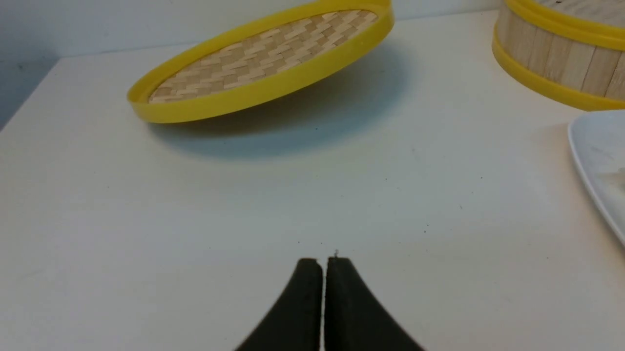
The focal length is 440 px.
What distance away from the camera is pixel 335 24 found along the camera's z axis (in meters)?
0.446

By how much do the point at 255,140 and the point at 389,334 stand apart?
324 millimetres

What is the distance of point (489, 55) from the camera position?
47.2 cm

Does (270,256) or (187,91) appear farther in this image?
(187,91)

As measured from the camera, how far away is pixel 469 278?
0.264 meters

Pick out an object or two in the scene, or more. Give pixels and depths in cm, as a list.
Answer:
- plate (593, 160): 32.3 cm

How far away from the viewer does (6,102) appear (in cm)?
59.8

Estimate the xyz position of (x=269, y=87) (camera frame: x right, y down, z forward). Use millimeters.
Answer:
(-33, -69, 324)

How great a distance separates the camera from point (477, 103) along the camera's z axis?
405mm

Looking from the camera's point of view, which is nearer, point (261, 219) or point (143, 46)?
point (261, 219)

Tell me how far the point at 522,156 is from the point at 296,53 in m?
0.228

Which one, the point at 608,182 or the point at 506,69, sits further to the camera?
the point at 506,69

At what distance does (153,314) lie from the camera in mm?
264

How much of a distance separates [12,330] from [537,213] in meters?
0.338

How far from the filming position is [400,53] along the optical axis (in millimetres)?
490

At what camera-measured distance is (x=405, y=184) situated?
330 mm

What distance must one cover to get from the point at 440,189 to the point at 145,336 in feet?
0.715

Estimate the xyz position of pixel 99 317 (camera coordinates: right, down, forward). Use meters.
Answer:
(-0.129, 0.082, 0.265)
